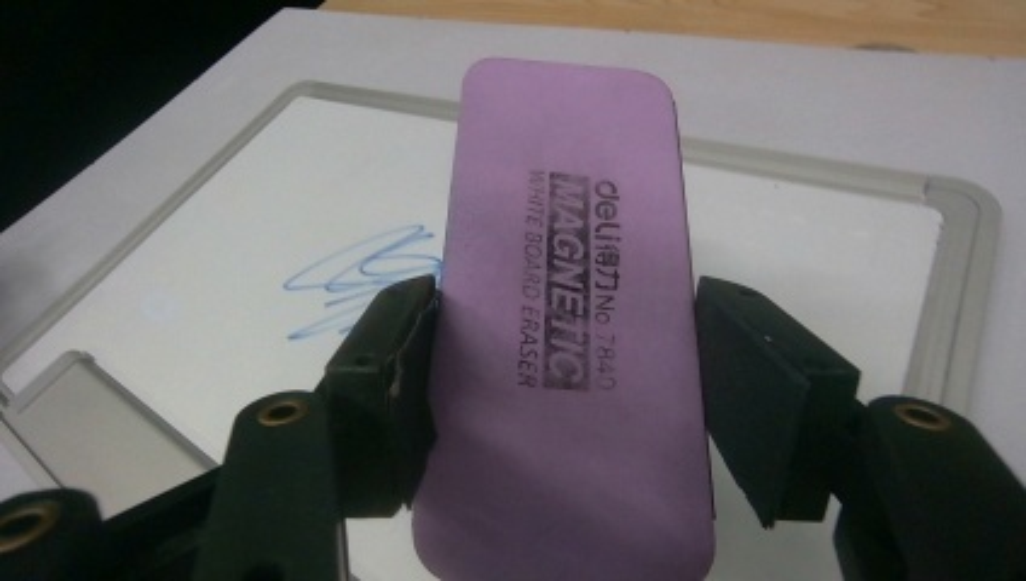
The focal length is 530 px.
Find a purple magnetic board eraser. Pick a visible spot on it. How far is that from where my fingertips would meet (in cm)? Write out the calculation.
Where the fingertips would meet: pixel (553, 320), depth ≈ 11.2 cm
Purple magnetic board eraser: pixel (565, 495), depth ≈ 8.3 cm
Ahead = object depth − fingertip depth = 8.3 − 11.2 = -2.9 cm
Right of the fingertips ≈ -0.1 cm
Down from the fingertips ≈ 2.6 cm
Straight-line distance = √(ahead² + right² + down²) = √((-2.9)² + (-0.1)² + 2.6²) = 3.9 cm
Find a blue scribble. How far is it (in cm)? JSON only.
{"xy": [383, 260], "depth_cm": 28.1}
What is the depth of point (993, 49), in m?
0.279
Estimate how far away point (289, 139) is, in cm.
37.9
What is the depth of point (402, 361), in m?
0.075
